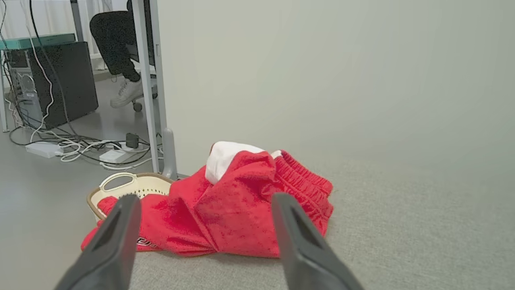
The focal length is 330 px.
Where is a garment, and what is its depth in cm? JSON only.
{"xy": [211, 218], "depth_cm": 30.6}
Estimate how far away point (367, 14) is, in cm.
72.5
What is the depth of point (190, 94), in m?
1.045
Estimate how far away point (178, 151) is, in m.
1.168
